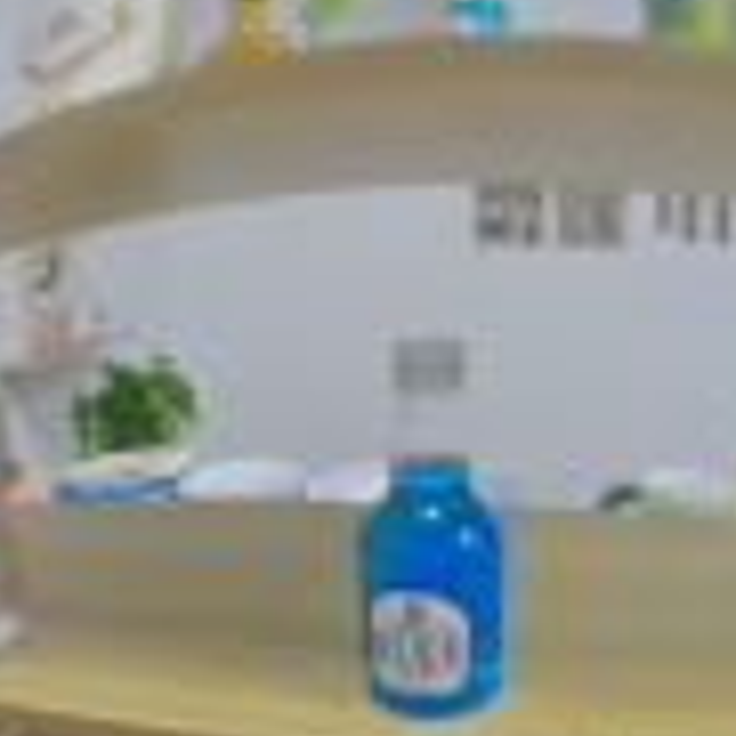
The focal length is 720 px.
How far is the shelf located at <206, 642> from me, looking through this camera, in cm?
Relative to the camera, the shelf located at <206, 642> sits at a depth of 22.5 cm.
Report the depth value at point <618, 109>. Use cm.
The z-distance from the camera to point <618, 109> is 15.3 cm.
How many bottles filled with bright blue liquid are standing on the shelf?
There is one bottle filled with bright blue liquid.
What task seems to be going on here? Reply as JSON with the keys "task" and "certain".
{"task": "possibly approaching or picking up the blue bottle on the shelf", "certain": false}
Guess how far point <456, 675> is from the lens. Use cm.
Point <456, 675> sits 16.9 cm from the camera.
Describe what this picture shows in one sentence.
A bottle of bright blue liquid with a grey cap and a white label stands on a pale wooden shelf, with a leafy green plant, some dishes and a white wall behind it.
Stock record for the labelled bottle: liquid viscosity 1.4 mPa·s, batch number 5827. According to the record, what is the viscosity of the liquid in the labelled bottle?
1.4 mPa·s
